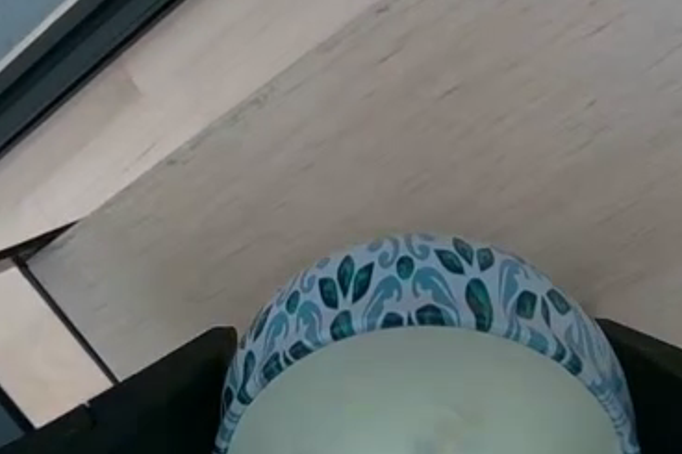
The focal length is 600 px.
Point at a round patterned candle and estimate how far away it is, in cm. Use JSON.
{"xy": [429, 443], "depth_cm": 8.1}
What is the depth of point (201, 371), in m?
0.09
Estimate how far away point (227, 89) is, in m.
0.18
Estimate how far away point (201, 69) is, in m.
0.18
